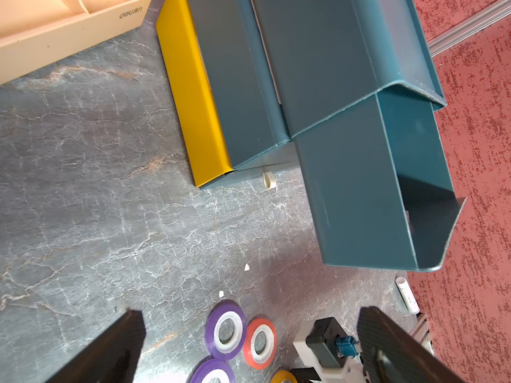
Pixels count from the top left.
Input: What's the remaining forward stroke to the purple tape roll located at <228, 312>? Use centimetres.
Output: Close to 11.6 centimetres.
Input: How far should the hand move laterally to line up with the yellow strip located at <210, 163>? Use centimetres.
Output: 4.3 centimetres to the left or so.
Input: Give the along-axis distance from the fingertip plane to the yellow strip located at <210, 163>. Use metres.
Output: Approx. 0.165 metres.
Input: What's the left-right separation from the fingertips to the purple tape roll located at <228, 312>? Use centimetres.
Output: 2.7 centimetres to the left, roughly.
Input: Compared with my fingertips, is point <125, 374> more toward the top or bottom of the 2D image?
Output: Point <125, 374> is nearer the bottom of the 2D image than the fingertips.
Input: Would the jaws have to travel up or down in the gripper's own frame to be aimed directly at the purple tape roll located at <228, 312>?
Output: The gripper should go down.
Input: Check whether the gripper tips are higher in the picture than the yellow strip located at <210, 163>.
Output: No.
